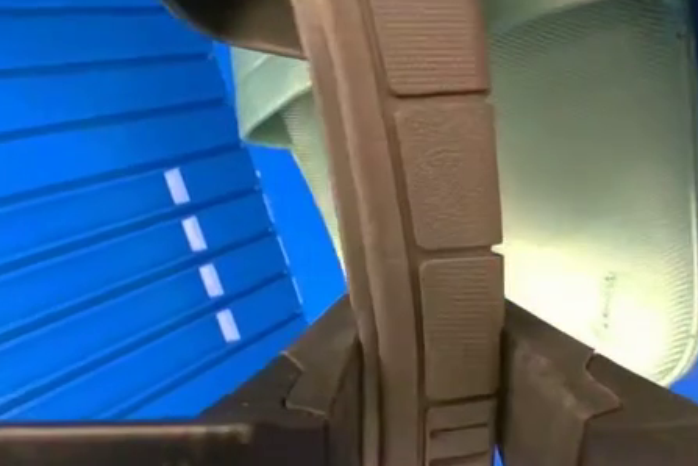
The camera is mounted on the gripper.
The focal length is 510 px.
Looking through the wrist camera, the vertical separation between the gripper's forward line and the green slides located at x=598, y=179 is 0.9 cm up.
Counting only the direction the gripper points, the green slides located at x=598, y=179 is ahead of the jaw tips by 7.5 cm.
